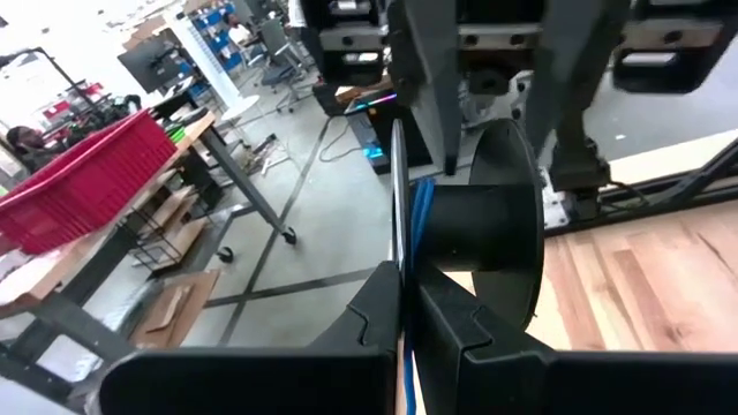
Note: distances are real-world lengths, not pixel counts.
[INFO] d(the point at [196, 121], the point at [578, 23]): 2.01 m
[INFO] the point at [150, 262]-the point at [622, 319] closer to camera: The point at [622, 319]
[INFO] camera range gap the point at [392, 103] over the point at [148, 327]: 0.61 m
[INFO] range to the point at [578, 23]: 0.13 m
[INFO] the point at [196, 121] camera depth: 1.86 m
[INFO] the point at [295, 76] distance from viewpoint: 4.75 m
